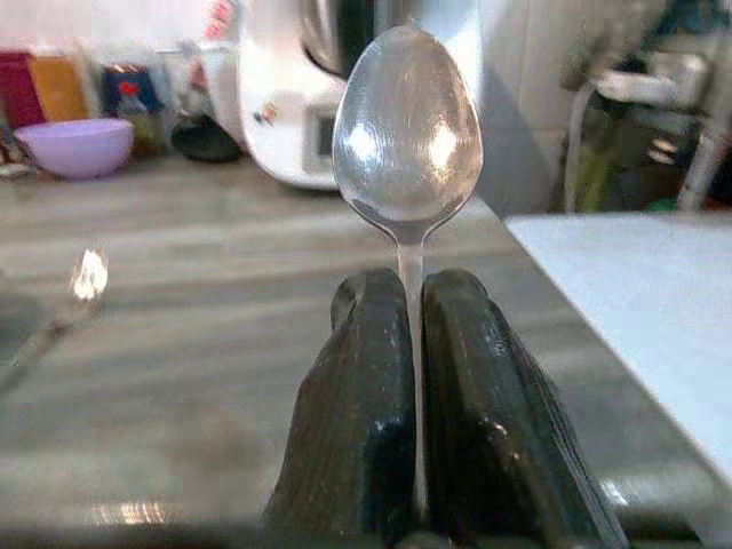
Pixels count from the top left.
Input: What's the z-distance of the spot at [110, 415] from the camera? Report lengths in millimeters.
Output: It's 235 mm away.
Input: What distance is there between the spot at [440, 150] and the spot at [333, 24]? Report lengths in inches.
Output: About 18.4 in.
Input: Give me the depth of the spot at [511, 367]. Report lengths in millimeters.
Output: 64 mm.
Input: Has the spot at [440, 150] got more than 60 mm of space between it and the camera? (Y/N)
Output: Y.
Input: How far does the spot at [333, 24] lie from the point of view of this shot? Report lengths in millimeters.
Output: Depth: 517 mm.
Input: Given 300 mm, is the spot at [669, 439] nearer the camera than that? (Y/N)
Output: Y.
